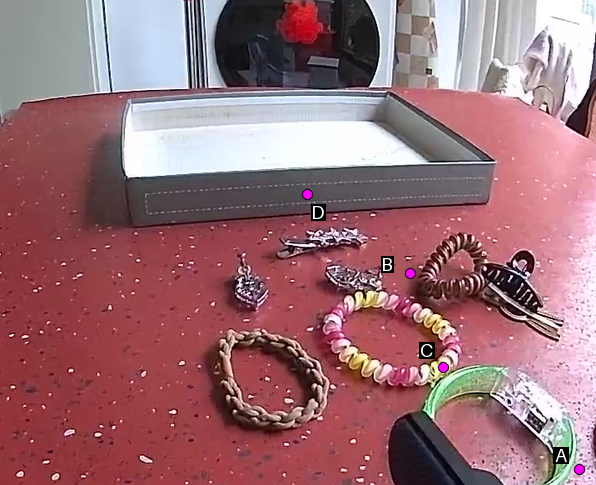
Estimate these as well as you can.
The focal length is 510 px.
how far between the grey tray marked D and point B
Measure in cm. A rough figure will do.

about 9cm

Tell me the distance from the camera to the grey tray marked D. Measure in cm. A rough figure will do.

about 36cm

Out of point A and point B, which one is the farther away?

point B

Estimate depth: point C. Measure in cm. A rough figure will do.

about 24cm

